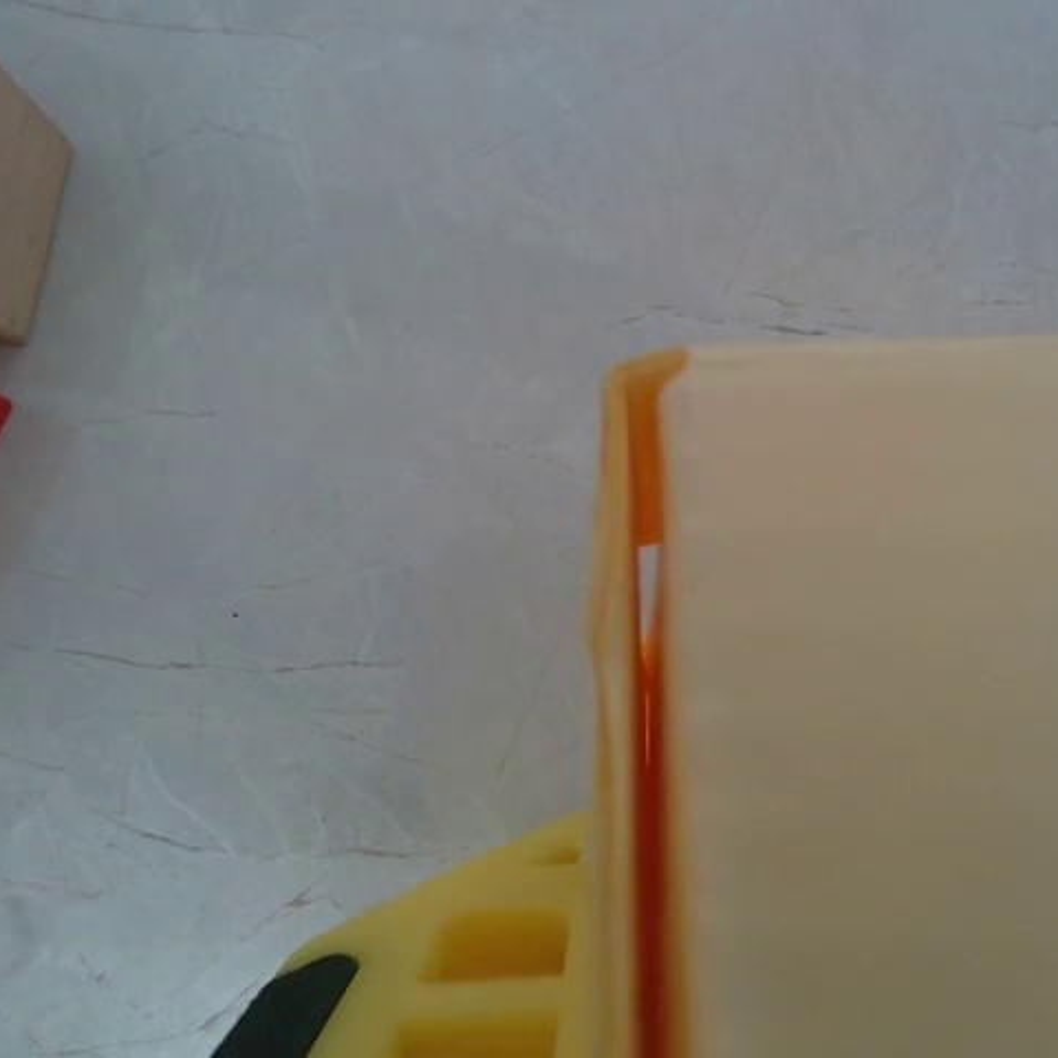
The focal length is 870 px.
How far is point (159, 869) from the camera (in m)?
0.11
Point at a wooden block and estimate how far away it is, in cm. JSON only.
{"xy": [14, 155], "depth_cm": 10.6}
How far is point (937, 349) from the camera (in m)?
0.14
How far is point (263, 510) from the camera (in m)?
0.12
